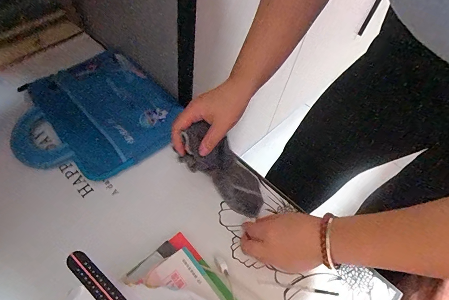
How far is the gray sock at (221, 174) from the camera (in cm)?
44.4
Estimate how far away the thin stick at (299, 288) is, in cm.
41.0
